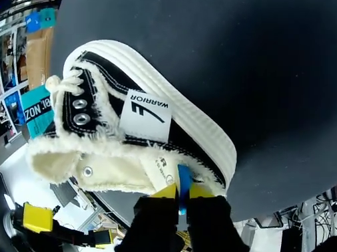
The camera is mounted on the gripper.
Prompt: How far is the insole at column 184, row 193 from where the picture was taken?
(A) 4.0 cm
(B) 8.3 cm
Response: (B) 8.3 cm

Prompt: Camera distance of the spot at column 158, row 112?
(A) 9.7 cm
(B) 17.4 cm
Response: (A) 9.7 cm

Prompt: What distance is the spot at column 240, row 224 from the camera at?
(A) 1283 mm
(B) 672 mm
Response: (A) 1283 mm

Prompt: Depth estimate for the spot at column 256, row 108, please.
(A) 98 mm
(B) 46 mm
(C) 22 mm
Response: (A) 98 mm

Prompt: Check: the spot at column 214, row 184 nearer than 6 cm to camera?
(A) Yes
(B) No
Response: (B) No

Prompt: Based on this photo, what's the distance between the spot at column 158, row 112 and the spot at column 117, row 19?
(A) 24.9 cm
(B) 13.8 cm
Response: (B) 13.8 cm

